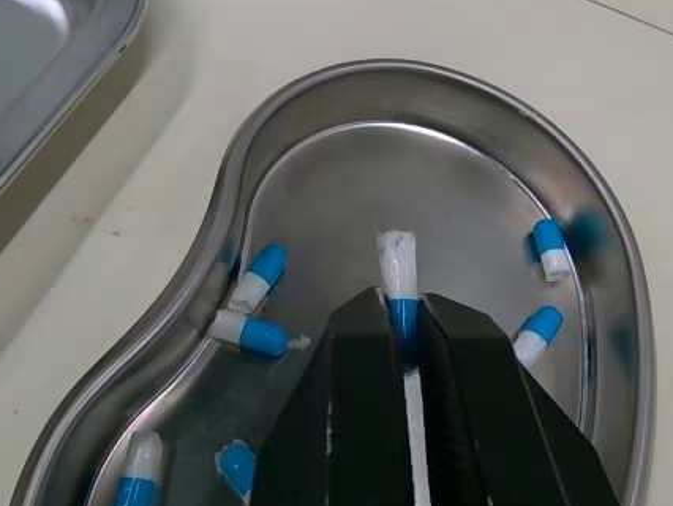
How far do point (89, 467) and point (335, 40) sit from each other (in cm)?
15.5

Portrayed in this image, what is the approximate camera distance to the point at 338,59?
210mm

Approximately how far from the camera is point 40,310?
153mm

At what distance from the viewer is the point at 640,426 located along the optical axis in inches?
5.64

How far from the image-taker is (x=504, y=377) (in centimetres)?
7.1

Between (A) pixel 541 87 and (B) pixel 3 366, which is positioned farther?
(A) pixel 541 87

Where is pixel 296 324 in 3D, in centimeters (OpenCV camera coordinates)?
(-1.0, 1.8, 15.4)

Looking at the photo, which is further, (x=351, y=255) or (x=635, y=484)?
(x=351, y=255)

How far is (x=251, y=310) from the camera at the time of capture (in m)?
0.150

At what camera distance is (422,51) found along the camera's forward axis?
21.8 centimetres

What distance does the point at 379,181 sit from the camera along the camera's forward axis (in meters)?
0.178

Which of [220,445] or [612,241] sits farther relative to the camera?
[612,241]

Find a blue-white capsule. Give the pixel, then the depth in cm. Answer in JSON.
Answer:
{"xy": [395, 269], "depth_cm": 11.5}

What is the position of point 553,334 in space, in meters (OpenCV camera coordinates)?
(0.056, 0.021, 0.158)

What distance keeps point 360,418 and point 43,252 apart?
0.125 meters

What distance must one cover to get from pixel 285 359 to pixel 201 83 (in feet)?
0.320

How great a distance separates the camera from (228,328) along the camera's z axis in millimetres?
146

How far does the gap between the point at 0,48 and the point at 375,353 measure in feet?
0.563
